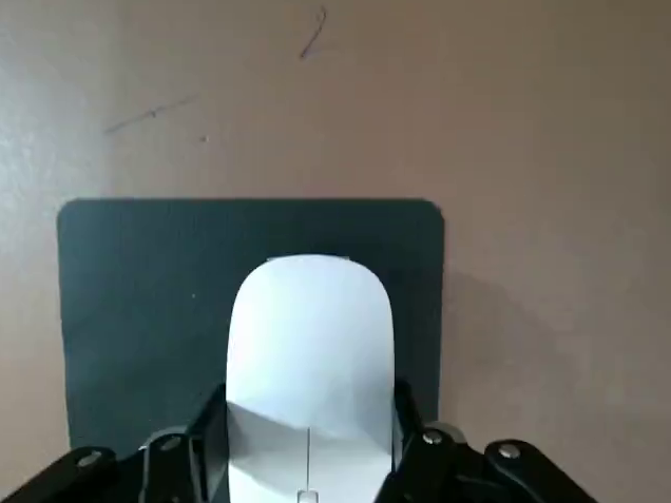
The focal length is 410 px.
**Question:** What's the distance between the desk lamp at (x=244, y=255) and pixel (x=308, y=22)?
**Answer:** Not in the image.

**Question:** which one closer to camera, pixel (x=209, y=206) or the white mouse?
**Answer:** The white mouse.

